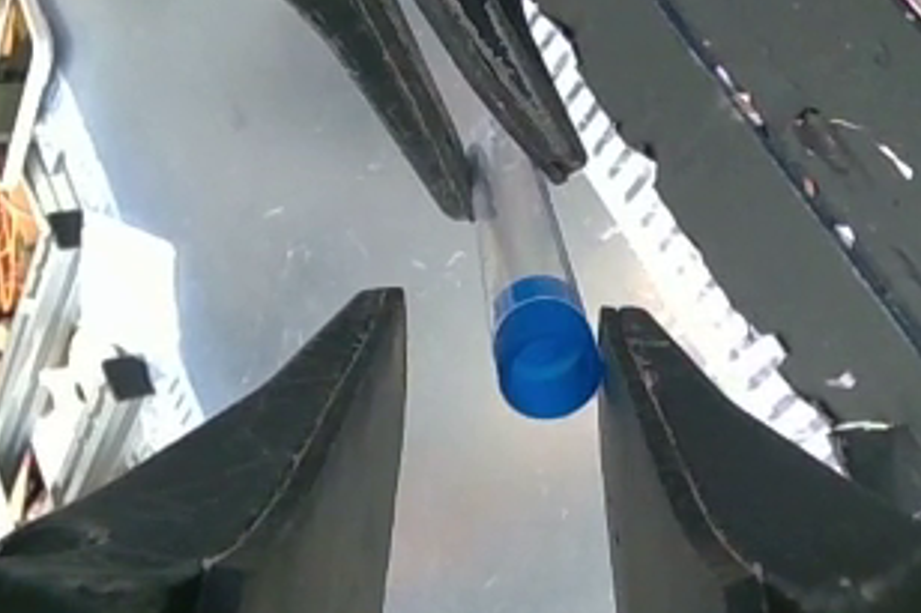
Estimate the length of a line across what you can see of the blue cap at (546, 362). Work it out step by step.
Actual size ≈ 1.8 cm
Edge pixels: (526, 279), (561, 418)
Size in pixels = √((561 - 526)² + (418 - 279)²) = 143 px
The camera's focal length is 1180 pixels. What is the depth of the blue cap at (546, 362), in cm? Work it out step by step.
Depth = focal length × actual size / size in pixels = 1180 × 1.8 / 143 = 14.9 cm
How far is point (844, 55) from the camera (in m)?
0.335
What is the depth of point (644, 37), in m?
0.392
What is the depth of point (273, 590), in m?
0.070
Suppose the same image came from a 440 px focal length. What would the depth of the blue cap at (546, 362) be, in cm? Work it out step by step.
Depth = focal length × actual size / size in pixels = 440 × 1.8 / 143 = 5.5 cm
